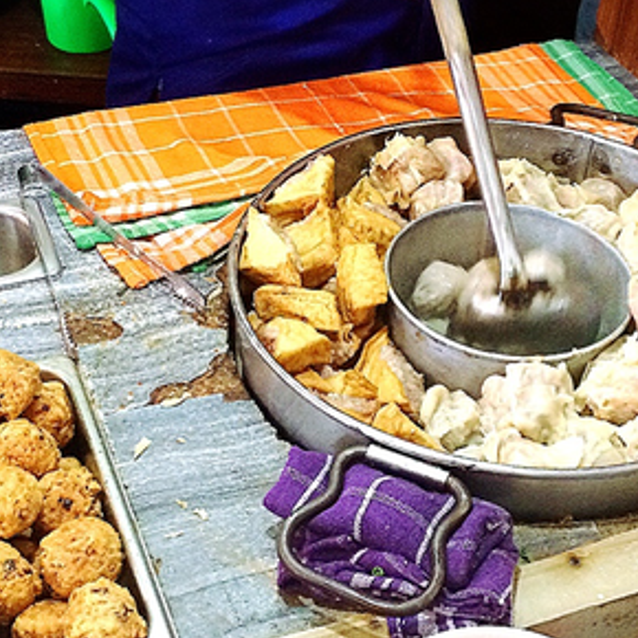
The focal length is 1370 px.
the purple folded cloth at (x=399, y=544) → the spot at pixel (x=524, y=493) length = 11 centimetres
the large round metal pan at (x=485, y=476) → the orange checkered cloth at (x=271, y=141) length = 51 centimetres
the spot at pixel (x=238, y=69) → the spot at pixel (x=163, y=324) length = 38 centimetres
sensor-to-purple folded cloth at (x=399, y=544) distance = 87 centimetres
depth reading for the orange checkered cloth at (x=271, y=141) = 131 centimetres
